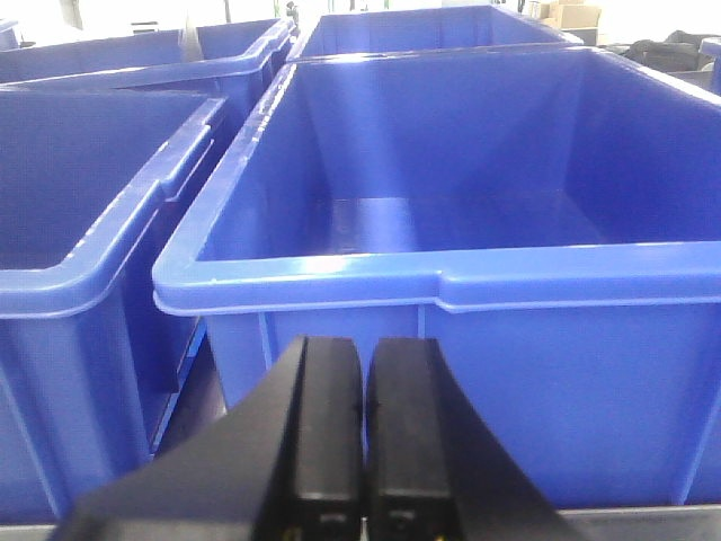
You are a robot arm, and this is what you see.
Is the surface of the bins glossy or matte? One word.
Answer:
Glossy
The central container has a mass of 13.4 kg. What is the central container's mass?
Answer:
The central container's mass is 13.4 kg.
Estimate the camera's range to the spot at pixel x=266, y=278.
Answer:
Roughly 222 millimeters.
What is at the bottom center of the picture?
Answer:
It is a pair of dark gripper fingers.
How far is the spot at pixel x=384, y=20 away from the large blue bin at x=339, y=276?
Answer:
Roughly 914 millimeters.
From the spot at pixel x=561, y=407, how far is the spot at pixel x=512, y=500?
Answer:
Roughly 202 millimeters.
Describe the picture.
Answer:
A dark two-fingered gripper points toward several open, empty-looking blue plastic bins set close together.
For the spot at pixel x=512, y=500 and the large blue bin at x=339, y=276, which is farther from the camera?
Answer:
The large blue bin at x=339, y=276.
